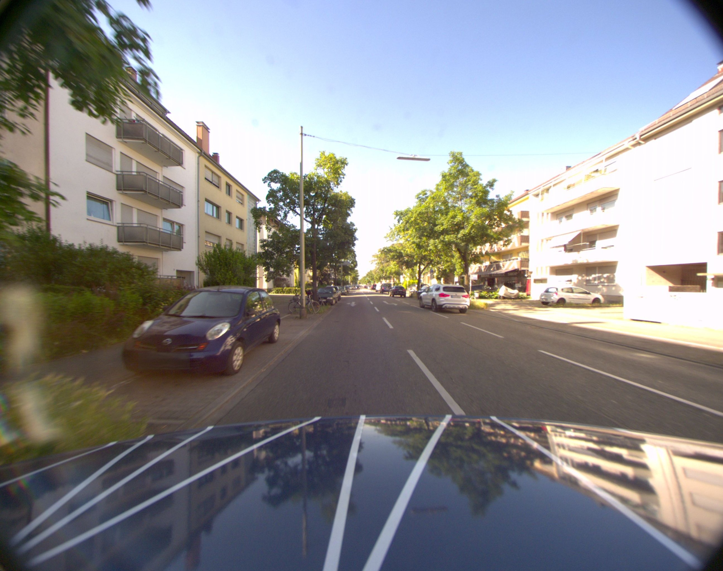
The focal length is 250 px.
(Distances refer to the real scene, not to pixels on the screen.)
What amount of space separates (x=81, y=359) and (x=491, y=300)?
30.1 m

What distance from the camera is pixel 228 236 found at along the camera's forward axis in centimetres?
2487

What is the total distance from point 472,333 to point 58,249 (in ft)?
48.0

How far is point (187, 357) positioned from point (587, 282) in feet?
92.5

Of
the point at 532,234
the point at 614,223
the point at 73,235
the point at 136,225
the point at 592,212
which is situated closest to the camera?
the point at 73,235

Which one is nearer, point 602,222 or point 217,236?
point 602,222

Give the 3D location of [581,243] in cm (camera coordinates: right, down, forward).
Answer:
(1908, -392, 2213)

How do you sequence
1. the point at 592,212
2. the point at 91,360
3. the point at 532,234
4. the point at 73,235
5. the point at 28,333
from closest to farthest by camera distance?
the point at 28,333
the point at 91,360
the point at 73,235
the point at 592,212
the point at 532,234

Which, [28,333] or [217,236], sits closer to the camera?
[28,333]

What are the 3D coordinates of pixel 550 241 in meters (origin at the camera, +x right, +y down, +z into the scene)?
(18.61, -4.66, 25.17)

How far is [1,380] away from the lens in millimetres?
4222

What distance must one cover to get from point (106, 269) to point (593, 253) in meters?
29.0

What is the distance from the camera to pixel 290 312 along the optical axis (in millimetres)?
13881

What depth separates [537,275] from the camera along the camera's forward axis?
2784 centimetres

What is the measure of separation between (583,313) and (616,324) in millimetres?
4987

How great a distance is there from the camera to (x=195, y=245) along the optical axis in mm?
19982

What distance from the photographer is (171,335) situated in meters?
4.09

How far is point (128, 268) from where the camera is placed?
9.96 m

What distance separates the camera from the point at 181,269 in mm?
18462

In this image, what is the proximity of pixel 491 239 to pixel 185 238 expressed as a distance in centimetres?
2178

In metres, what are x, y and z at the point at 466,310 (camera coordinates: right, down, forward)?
(5.46, 1.16, 13.36)

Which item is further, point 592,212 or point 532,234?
point 532,234

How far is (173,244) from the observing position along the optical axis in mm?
15856
